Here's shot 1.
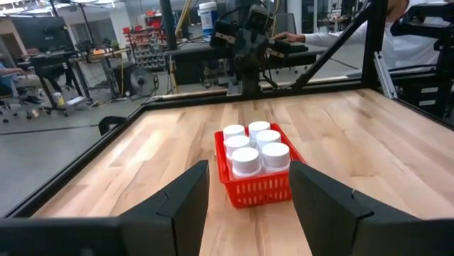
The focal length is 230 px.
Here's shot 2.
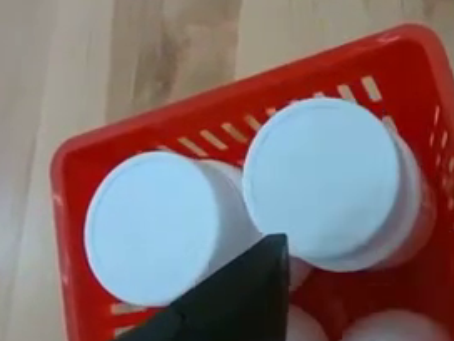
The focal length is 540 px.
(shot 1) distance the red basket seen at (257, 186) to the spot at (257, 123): 123 mm
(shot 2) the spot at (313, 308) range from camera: 189 mm
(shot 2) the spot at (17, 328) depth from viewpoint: 259 mm
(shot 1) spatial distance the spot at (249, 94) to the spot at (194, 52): 461 mm
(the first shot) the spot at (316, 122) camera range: 545 mm
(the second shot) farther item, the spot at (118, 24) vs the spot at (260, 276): the spot at (118, 24)
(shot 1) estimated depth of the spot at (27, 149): 2480 mm
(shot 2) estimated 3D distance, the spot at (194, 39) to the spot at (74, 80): 62 mm
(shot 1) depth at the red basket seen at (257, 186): 313 mm
